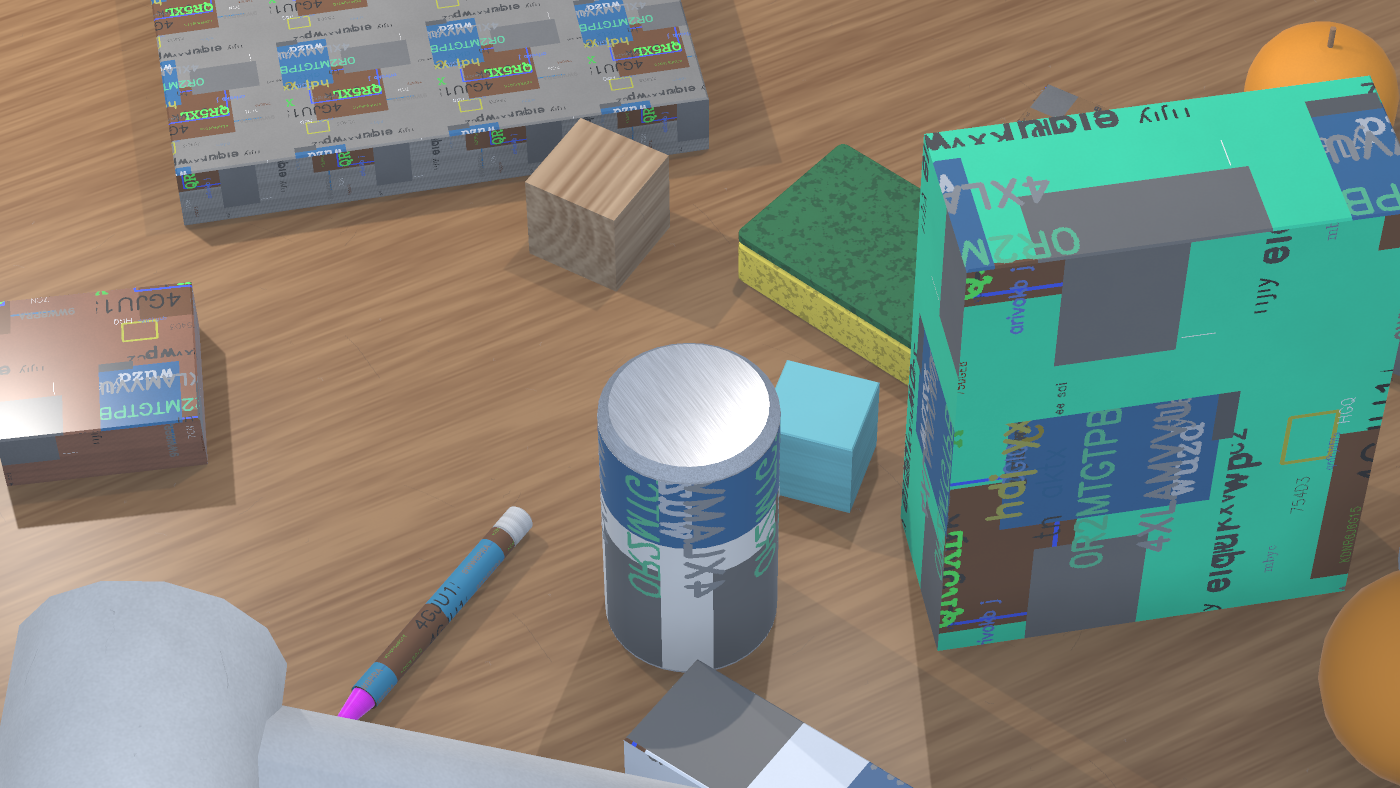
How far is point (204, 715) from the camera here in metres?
0.746

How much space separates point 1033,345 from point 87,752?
0.548m

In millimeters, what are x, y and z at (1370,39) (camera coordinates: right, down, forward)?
(283, -149, 1485)

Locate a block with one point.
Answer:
(825, 434)

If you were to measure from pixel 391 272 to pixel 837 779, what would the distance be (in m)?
0.335

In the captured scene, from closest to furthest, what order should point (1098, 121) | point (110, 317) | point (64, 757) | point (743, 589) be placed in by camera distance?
1. point (64, 757)
2. point (1098, 121)
3. point (743, 589)
4. point (110, 317)

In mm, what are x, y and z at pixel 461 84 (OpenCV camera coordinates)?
(-102, -132, 1500)

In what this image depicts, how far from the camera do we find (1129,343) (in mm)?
1224

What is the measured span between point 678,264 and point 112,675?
0.747 metres

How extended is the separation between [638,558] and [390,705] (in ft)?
0.385

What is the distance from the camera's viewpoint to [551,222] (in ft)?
4.777

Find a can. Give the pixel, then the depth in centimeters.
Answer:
(690, 505), 125.6 centimeters

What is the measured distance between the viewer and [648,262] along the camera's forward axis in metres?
1.476

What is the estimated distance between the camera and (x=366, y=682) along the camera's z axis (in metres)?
1.321

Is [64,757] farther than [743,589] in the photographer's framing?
No

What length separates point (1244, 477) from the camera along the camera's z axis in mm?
1294

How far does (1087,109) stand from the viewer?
1.481 metres

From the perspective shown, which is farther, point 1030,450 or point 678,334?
point 678,334

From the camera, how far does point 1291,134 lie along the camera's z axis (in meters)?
1.221
